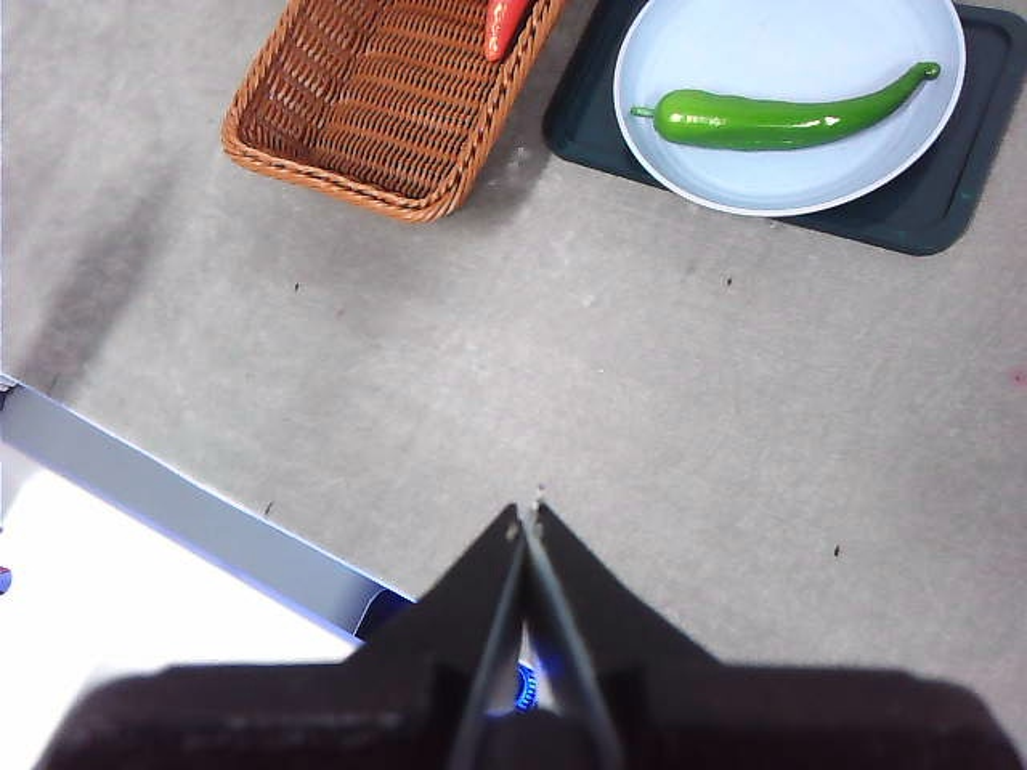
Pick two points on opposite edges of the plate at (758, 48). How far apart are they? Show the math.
True size ≈ 19.0 cm
Edges: (615, 108), (953, 108)
Apparent size = 953 − 615 = 338 px
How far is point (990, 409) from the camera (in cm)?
38.3
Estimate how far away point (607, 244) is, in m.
0.47
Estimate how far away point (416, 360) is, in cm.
48.0
